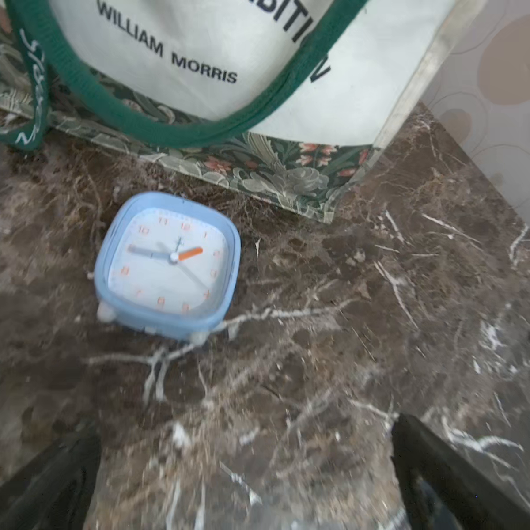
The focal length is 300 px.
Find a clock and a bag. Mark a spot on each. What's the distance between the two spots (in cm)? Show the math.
Clock: at (167, 266), depth ≈ 21.1 cm
Bag: at (239, 46), depth ≈ 15.1 cm
Difference across the image ≈ 11.8 cm
Depth difference = 21.1 − 15.1 = 6.0 cm
Straight-line distance = √(difference across the image² + depth difference²) = √(11.8² + 6.0²) = 13.2 cm
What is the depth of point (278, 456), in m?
0.202
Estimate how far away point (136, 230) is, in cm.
21.6
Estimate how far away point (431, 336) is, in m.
0.285
